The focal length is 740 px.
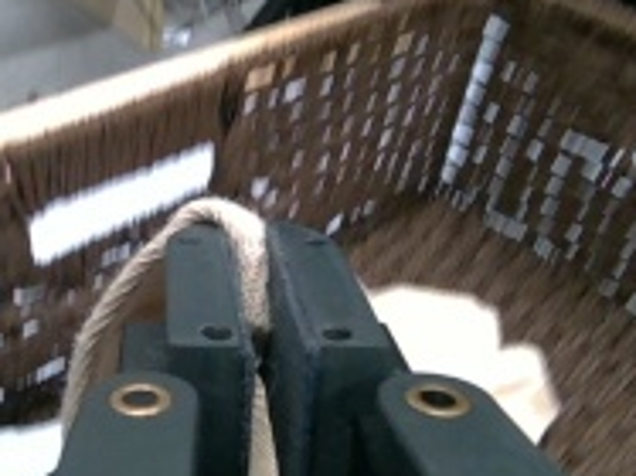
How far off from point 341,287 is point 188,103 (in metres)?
0.166

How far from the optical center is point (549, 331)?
0.335 m

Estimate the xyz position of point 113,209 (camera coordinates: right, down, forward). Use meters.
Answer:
(-0.071, -0.010, 0.249)

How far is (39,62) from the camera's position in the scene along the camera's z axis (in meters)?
1.627

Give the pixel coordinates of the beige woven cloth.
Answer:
(141, 294)

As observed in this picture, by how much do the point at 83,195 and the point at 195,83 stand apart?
53 millimetres

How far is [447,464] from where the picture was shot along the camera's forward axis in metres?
0.065

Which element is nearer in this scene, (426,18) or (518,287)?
(426,18)

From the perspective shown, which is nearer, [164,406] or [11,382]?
[164,406]

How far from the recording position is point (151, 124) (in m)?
0.237

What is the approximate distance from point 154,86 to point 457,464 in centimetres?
19.3

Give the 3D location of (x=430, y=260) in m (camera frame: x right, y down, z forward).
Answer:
(0.049, 0.010, 0.355)

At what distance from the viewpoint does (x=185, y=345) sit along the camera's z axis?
3.11 inches

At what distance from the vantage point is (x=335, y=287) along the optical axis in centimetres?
9.3

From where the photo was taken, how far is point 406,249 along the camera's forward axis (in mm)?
358

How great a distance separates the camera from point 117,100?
225 mm

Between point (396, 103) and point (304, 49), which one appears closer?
point (304, 49)

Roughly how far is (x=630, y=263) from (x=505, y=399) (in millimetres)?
99
